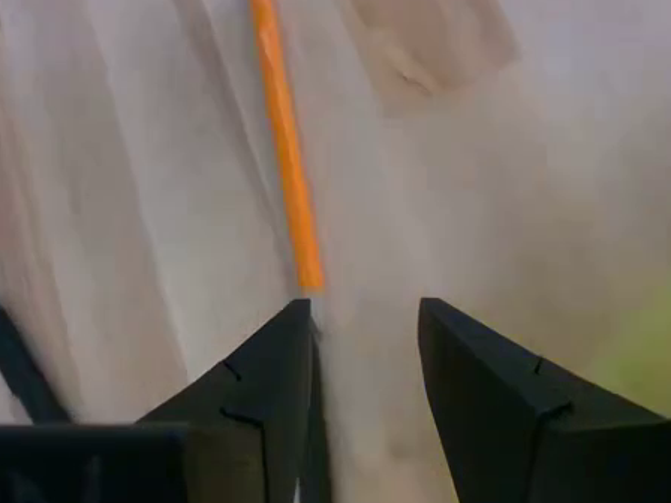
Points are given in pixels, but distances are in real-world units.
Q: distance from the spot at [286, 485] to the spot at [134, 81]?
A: 162 mm
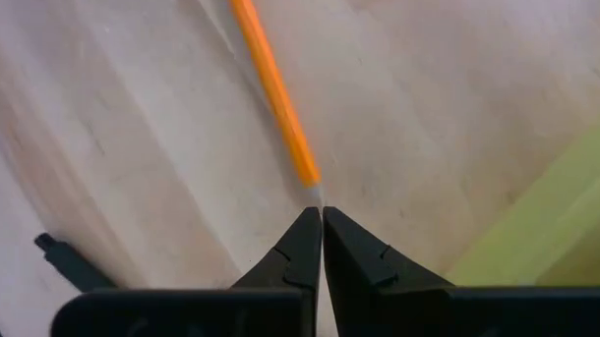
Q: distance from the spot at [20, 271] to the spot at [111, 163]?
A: 83 mm
